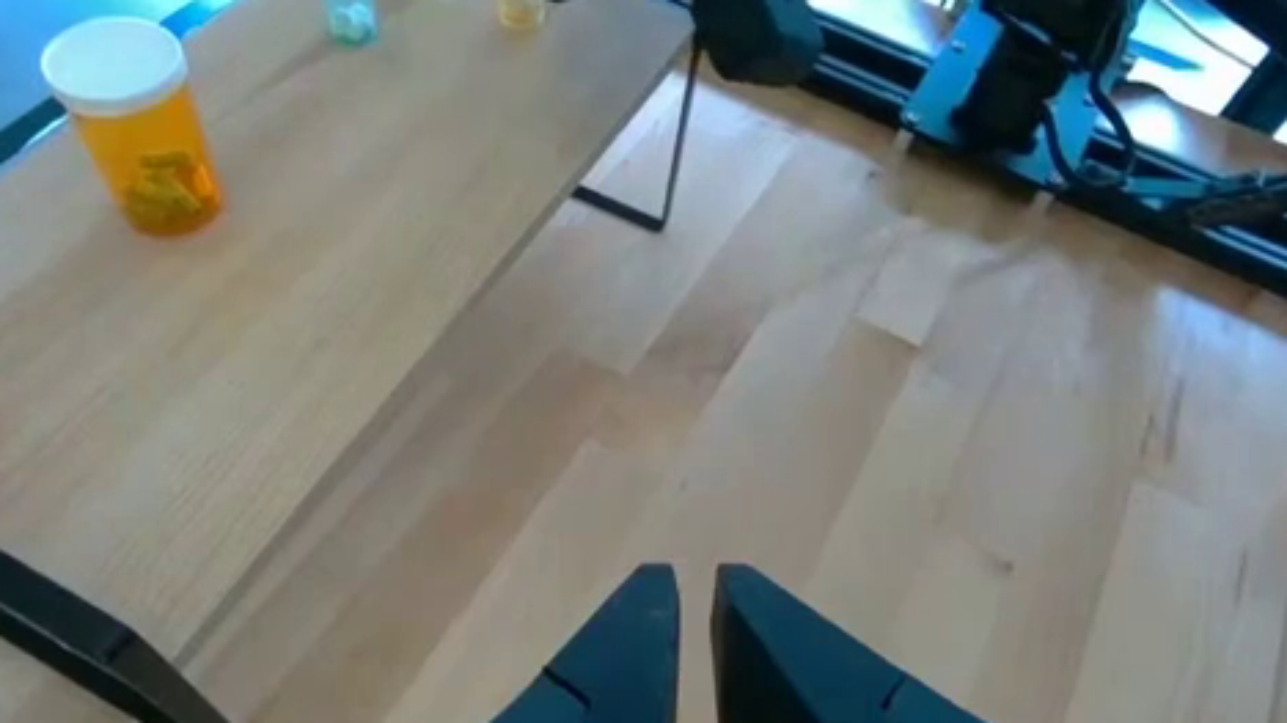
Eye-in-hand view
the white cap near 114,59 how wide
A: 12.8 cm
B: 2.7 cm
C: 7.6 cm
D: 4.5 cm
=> D
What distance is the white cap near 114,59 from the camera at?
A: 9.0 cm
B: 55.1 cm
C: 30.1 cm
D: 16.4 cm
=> C
